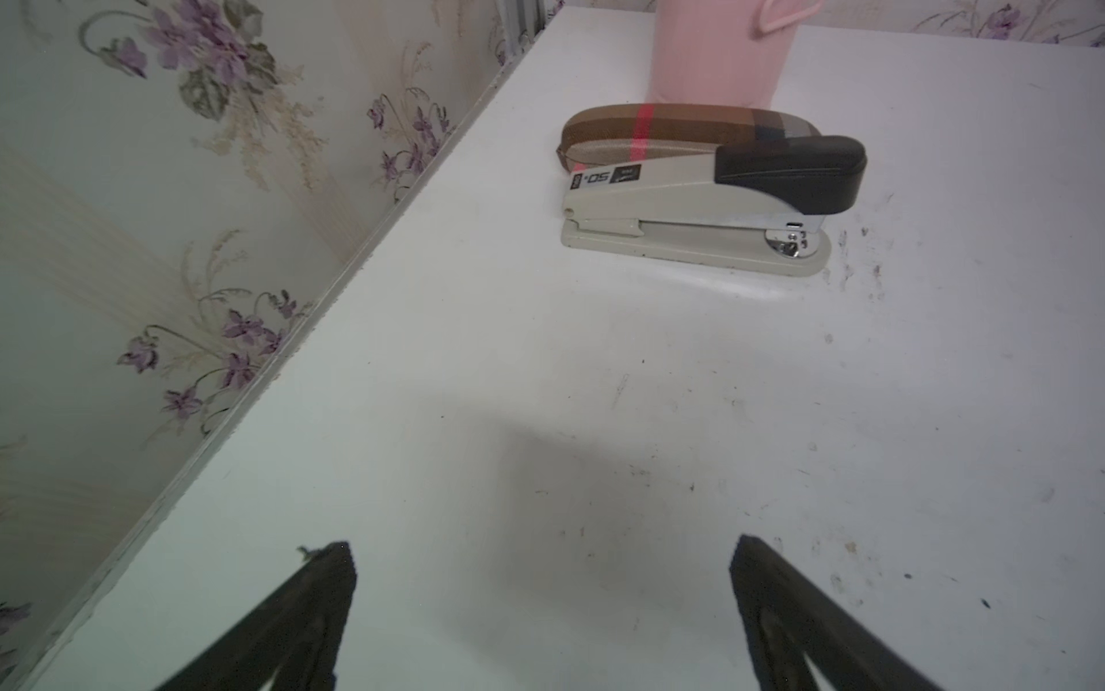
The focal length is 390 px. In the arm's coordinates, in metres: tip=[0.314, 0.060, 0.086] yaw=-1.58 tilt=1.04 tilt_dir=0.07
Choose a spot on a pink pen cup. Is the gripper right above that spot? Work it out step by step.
Pink pen cup: at (723, 41)
Where the gripper would land: (570, 578)
Error right in the image: about 0.104 m
Error up in the image: about 0.253 m
Image right, in the arm's axes = (cos(yaw), sin(yaw)) = (cos(-1.58), sin(-1.58)) = (-0.009, -1.000)
Image up, in the arm's axes = (-sin(yaw), cos(yaw)) = (1.000, -0.009)
Move = error right * image right + error up * image up = 0.104 * (-0.009, -1.000) + 0.253 * (1.000, -0.009) = (0.252, -0.106) m
Target = tip + move = (0.314, 0.060) + (0.252, -0.106) = (0.566, -0.046) m
Distance to move = sqrt(0.252^2 + (-0.106)^2) = 0.273 m
Lined up (within 0.02 m)? 0.273 >= 0.02, so no
